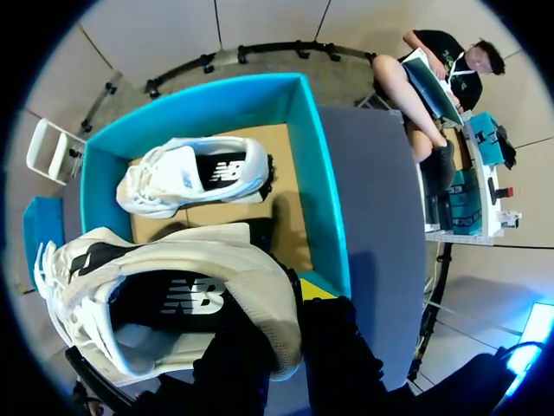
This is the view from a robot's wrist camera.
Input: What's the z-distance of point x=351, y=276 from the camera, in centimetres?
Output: 33.9 centimetres.
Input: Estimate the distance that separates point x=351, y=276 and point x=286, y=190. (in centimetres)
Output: 21.3 centimetres.
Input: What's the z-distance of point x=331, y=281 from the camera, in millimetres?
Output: 232 millimetres.
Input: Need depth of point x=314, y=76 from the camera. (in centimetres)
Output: 117.7 centimetres.
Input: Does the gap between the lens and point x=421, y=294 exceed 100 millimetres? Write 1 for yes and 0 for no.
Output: 1
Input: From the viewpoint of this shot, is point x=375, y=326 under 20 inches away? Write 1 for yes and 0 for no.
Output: 1
